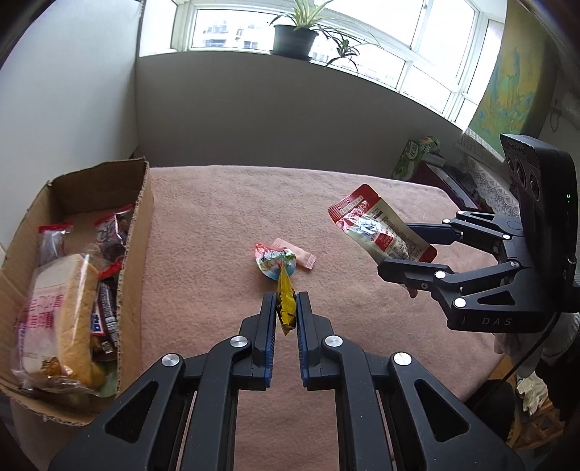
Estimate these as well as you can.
(1) What is the depth value of the spot at pixel (414, 314)? [centimeters] Roughly is fine.
Solution: It's 21 cm away.
(2) What is the depth value of the spot at pixel (331, 224)? [centimeters] Roughly is fine.
Solution: It's 29 cm away.
(3) What is the depth value of the spot at pixel (338, 347)? [centimeters] Roughly is fine.
Solution: It's 7 cm away.
(4) What is the depth value of the spot at pixel (274, 309)? [centimeters] Roughly is fine.
Solution: It's 10 cm away.
(5) What is the depth value of the spot at pixel (405, 334)? [centimeters] Roughly is fine.
Solution: It's 19 cm away.
(6) What is the depth value of the spot at pixel (228, 87)? [centimeters] Roughly is fine.
Solution: It's 56 cm away.
(7) What's the straight distance from the spot at pixel (274, 309) over to the spot at pixel (338, 347)? [centimeters] Roughly is fine.
Solution: Around 4 cm, point to point.
